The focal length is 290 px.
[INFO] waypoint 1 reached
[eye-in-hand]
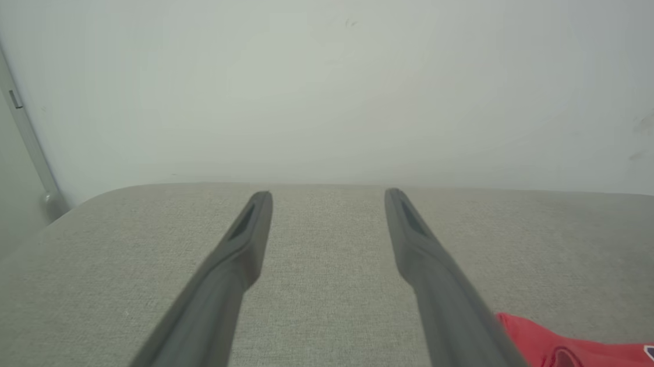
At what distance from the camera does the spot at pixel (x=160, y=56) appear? 54.6cm
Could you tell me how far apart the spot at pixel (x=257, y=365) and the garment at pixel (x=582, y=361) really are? 22.5cm
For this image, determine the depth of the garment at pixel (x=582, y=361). 17.6cm
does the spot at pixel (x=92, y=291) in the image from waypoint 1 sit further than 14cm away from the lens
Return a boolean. True
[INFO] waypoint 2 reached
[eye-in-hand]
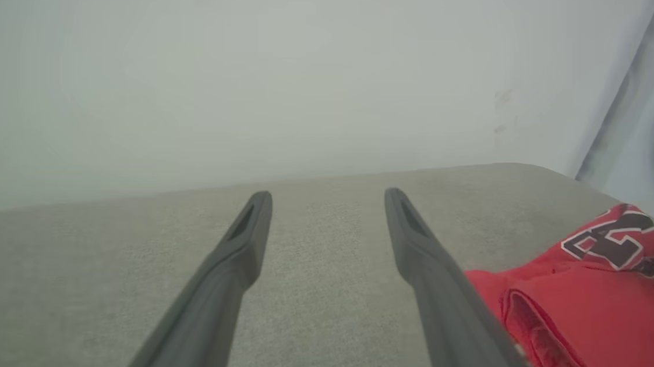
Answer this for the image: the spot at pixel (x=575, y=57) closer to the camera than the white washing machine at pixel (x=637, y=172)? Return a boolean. True
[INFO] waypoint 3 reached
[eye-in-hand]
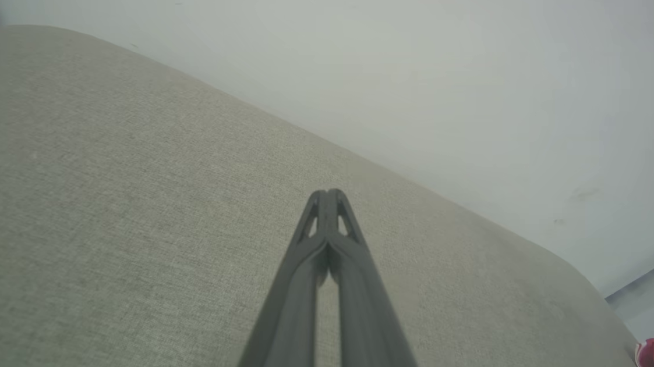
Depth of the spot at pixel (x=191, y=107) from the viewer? 34.7cm
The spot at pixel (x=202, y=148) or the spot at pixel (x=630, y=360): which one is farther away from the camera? The spot at pixel (x=630, y=360)
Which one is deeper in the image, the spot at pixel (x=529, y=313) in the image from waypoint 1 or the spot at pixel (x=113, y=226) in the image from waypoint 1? The spot at pixel (x=113, y=226) in the image from waypoint 1
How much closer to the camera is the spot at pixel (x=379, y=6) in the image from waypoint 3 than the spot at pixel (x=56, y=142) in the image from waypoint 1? 13.3cm
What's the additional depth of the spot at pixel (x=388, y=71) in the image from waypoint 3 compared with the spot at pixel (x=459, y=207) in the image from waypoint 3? 8.4cm
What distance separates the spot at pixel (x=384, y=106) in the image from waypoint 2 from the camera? 64.0cm
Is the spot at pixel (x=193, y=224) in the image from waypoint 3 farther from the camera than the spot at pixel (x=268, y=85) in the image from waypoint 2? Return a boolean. False
